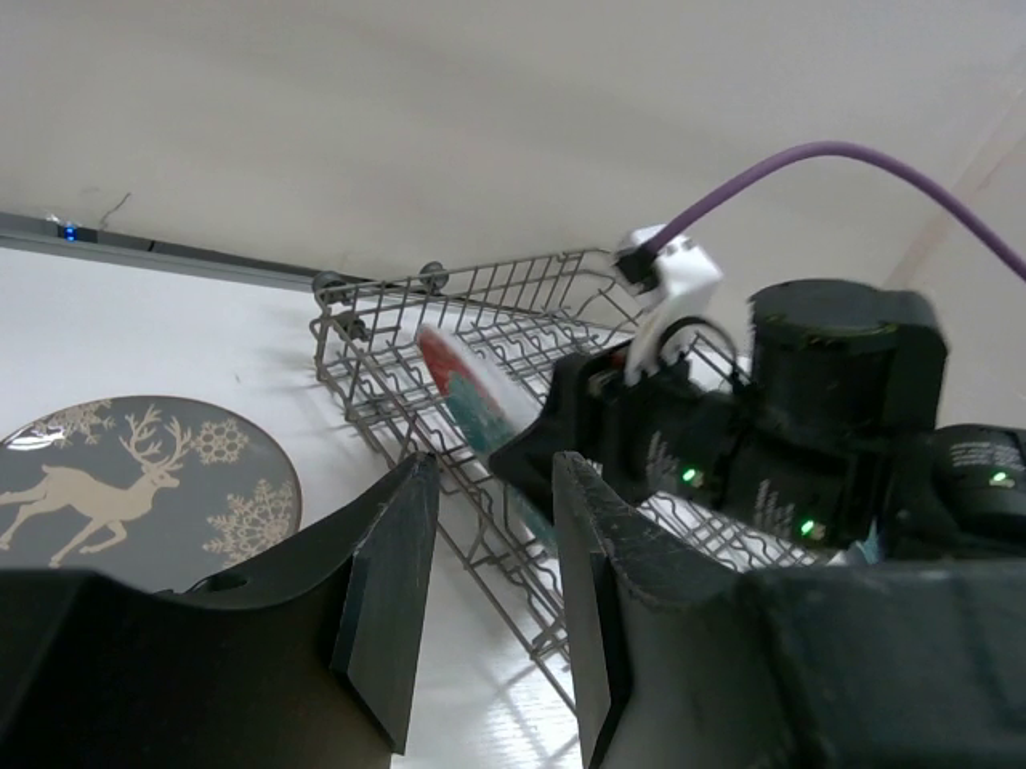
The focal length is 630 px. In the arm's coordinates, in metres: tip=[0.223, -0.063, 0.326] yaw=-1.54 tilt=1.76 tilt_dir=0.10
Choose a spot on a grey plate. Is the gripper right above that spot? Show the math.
Grey plate: pixel (154, 492)
Going straight down, the gripper lands: below the picture
Offset right in the picture: about -0.171 m
Offset up in the picture: about 0.199 m
Picture right, in the arm's axes = (cos(yaw), sin(yaw)) = (cos(-1.54), sin(-1.54)) = (0.031, -1.000)
Picture up, in the arm's axes = (-sin(yaw), cos(yaw)) = (1.000, 0.031)
Move = offset right * picture right + offset up * picture up = -0.171 * (0.031, -1.000) + 0.199 * (1.000, 0.031) = (0.194, 0.177) m
Target = tip + move = (0.223, -0.063) + (0.194, 0.177) = (0.417, 0.114) m
Length of the move = sqrt(0.194^2 + 0.177^2) = 0.263 m
Lined up (within 0.02 m)? 0.263 >= 0.02, so no
